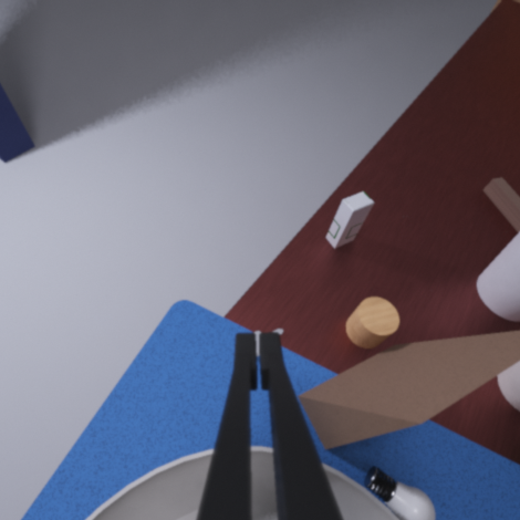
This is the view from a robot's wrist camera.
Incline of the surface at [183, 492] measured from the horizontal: 37 degrees
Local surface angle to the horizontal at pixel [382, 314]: 0 degrees
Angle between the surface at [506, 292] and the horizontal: 83 degrees
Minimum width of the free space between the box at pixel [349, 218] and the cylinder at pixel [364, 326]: 77 millimeters
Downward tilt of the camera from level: 56 degrees
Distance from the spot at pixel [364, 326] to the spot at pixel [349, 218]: 106 millimeters
